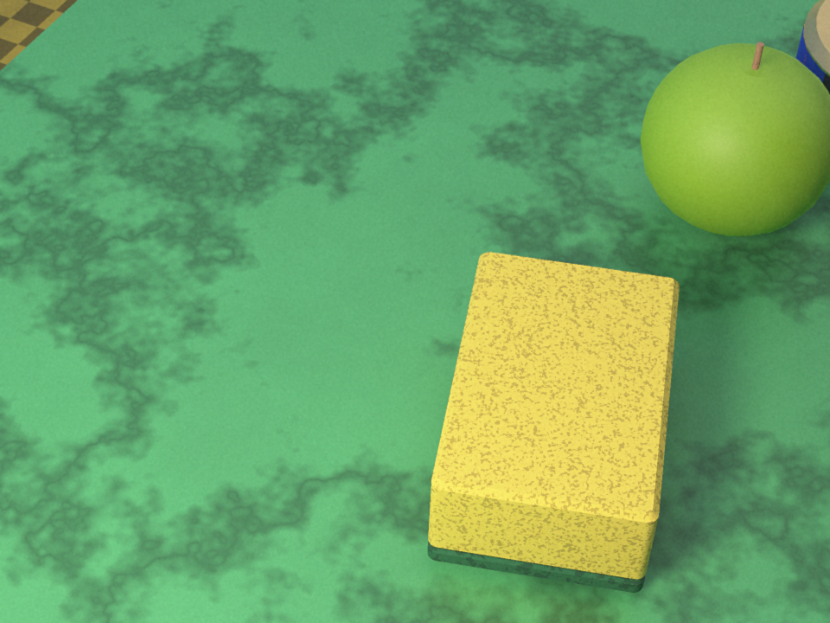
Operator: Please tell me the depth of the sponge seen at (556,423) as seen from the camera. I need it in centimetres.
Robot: Approximately 49.8 centimeters
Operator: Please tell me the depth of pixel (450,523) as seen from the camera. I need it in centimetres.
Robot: Approximately 49.2 centimeters
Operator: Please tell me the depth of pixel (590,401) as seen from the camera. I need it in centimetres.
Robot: Approximately 50.4 centimeters
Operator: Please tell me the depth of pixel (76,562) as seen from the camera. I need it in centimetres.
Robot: Approximately 50.3 centimeters
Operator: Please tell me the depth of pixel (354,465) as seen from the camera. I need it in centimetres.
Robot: Approximately 53.3 centimeters
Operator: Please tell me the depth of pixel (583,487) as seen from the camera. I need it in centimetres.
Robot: Approximately 48.1 centimeters
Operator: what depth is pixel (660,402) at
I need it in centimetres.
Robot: Approximately 50.5 centimeters
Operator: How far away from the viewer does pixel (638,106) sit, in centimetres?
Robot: Approximately 66.7 centimeters
